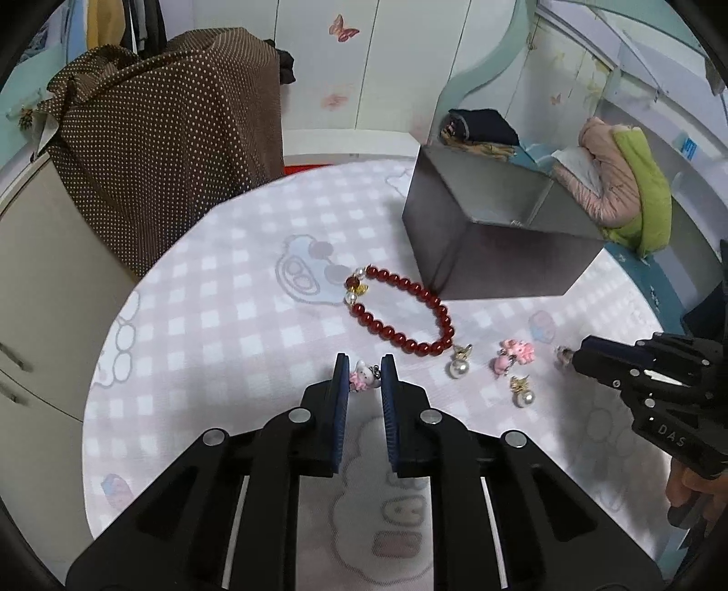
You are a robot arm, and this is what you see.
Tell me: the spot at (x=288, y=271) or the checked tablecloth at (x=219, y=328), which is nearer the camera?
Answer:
checked tablecloth at (x=219, y=328)
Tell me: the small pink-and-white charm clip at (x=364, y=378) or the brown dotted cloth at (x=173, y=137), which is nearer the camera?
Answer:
small pink-and-white charm clip
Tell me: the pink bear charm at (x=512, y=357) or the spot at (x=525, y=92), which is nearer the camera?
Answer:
pink bear charm at (x=512, y=357)
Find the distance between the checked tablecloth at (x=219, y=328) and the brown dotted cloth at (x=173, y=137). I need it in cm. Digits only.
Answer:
45.8
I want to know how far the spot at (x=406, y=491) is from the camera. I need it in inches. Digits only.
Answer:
4.3
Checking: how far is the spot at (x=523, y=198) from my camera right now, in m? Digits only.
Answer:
0.226
